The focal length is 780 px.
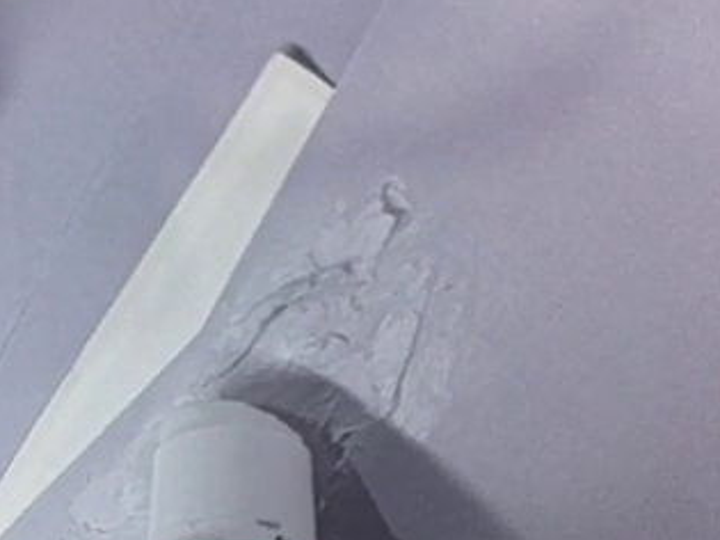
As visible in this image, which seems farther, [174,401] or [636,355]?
[174,401]

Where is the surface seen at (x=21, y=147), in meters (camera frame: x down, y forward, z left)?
(-0.020, 0.116, 0.053)

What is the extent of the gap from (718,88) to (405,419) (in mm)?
56

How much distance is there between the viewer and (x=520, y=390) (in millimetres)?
94

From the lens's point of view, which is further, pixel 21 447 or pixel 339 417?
pixel 21 447

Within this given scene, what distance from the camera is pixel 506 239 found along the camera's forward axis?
9.2cm

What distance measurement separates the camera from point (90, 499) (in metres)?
0.121

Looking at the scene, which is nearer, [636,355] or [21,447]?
[636,355]

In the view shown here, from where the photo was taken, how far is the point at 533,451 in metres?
0.094

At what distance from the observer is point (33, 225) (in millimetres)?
116

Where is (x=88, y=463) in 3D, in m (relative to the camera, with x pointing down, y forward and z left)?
(0.031, 0.120, 0.044)

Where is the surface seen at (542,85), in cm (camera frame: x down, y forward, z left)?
(-2.2, 9.0, -2.2)

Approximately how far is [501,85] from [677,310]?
33mm

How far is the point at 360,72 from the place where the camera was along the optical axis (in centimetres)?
9.6

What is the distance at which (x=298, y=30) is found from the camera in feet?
0.323

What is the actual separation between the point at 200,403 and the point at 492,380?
0.124 feet

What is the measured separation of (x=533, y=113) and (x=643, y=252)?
0.067 ft

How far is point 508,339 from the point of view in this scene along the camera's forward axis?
9.3 centimetres

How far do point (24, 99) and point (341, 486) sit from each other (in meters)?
0.077

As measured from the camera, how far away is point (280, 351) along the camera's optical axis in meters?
0.104

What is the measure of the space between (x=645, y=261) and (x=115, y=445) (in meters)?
0.083
